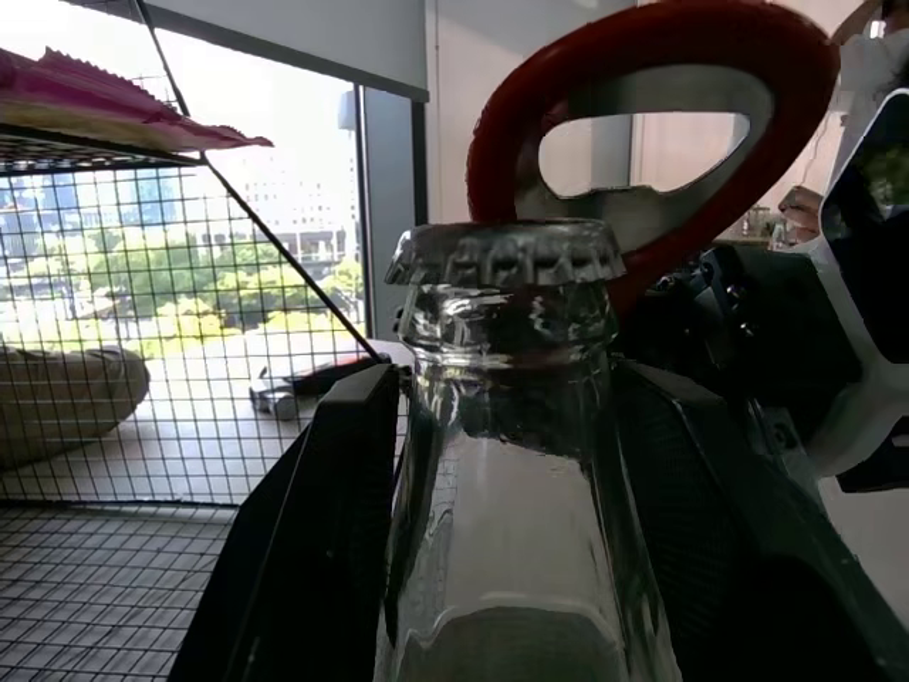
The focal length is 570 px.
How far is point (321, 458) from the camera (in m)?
0.071
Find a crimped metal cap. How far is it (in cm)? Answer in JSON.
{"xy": [521, 252], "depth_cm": 7.5}
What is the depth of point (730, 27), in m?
0.070
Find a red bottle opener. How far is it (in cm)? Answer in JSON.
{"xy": [749, 57], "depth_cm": 7.4}
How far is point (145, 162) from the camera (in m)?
0.277
